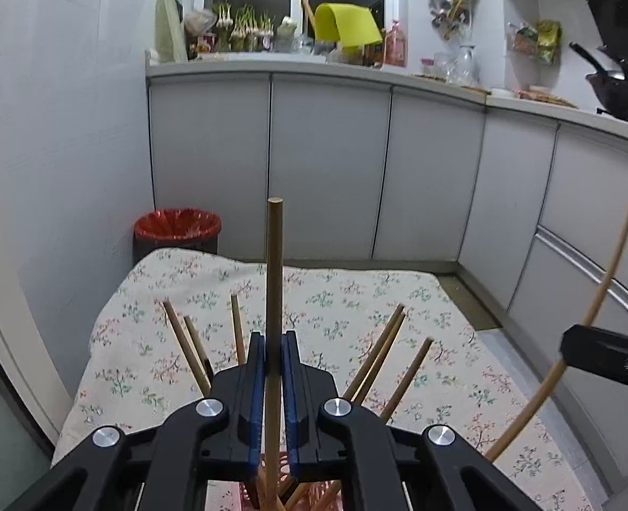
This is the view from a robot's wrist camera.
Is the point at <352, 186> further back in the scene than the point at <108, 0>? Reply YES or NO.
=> YES.
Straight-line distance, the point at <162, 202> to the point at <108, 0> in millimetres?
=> 714 millimeters.
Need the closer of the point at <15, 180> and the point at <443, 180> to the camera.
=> The point at <15, 180>.
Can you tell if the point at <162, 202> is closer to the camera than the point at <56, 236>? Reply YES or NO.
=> NO.
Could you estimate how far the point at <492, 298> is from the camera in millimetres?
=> 1136 millimeters.
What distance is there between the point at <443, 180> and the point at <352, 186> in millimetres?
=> 369 millimeters.
